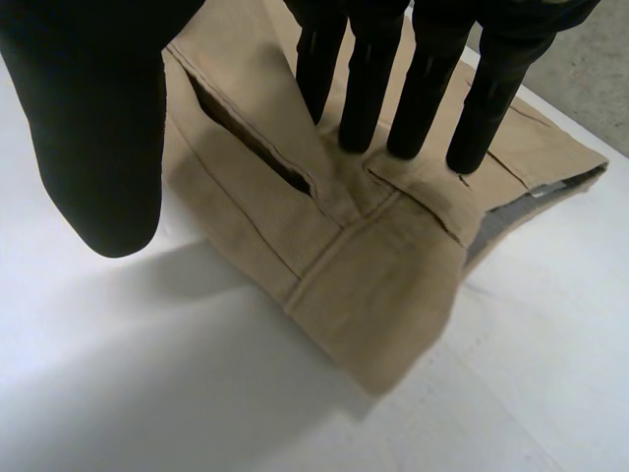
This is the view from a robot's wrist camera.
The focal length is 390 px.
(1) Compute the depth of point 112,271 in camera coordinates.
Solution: 140 mm
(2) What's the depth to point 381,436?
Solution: 129 mm
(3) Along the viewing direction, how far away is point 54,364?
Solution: 117 mm
